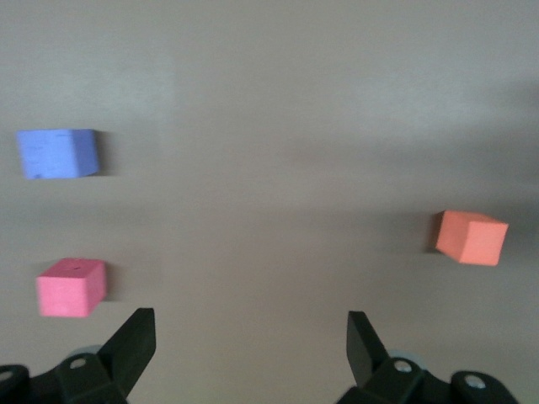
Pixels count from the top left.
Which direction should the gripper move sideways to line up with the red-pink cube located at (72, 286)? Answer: left
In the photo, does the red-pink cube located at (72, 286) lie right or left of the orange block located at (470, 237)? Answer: left
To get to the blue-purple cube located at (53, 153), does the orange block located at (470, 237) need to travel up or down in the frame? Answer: up
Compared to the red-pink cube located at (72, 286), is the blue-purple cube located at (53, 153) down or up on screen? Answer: up
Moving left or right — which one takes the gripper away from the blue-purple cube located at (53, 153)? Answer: right
